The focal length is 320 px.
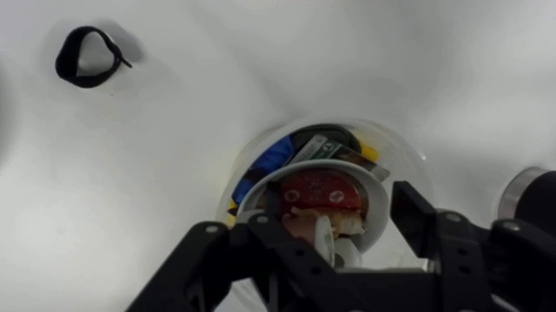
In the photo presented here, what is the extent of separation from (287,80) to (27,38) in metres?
0.14

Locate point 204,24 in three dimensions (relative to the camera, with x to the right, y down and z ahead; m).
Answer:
(-0.044, -0.078, 0.186)

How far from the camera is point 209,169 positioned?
207 mm

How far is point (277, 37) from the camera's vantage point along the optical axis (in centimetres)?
19.9

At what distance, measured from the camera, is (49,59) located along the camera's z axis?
0.17 metres

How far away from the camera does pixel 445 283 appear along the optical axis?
0.08 m

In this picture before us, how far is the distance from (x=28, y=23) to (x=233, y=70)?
0.350 ft

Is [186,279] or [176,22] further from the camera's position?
[176,22]

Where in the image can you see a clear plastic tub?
(405, 160)

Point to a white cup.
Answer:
[376, 203]

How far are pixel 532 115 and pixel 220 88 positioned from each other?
0.858 feet

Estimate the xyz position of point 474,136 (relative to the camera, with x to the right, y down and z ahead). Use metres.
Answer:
(0.158, -0.017, 0.259)

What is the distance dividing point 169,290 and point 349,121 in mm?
172

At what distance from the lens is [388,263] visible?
26.6 centimetres

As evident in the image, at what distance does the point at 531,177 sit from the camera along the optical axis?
10.76 inches

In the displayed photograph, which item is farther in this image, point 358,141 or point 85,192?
point 358,141

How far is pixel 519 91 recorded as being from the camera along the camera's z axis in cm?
26.1

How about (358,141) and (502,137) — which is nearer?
(358,141)

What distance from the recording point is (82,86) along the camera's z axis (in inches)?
6.75
